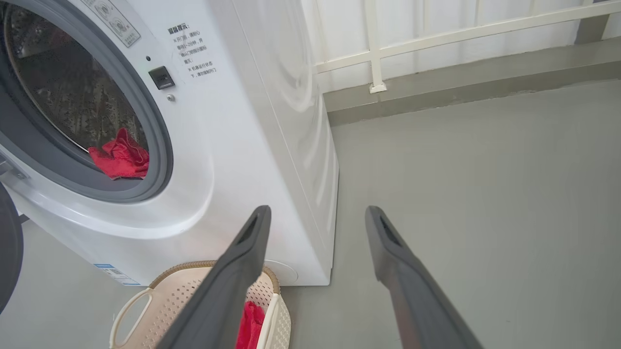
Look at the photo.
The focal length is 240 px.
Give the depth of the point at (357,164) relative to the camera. 0.799 metres
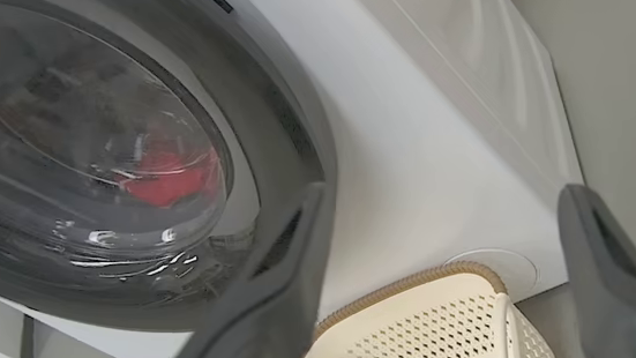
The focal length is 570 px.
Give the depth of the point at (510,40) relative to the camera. 0.669 metres
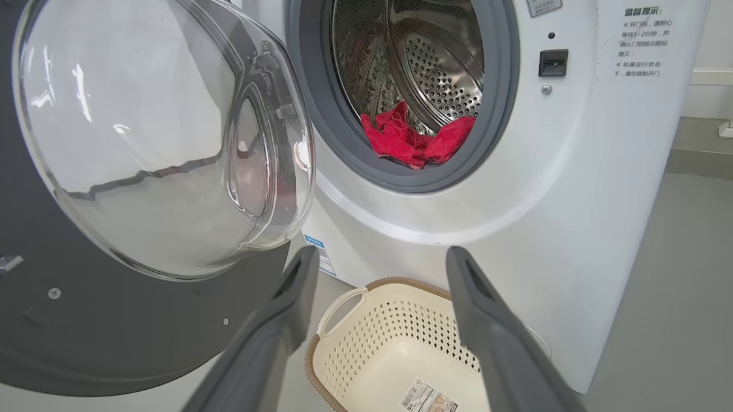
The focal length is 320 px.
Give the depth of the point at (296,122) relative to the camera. 0.361 metres
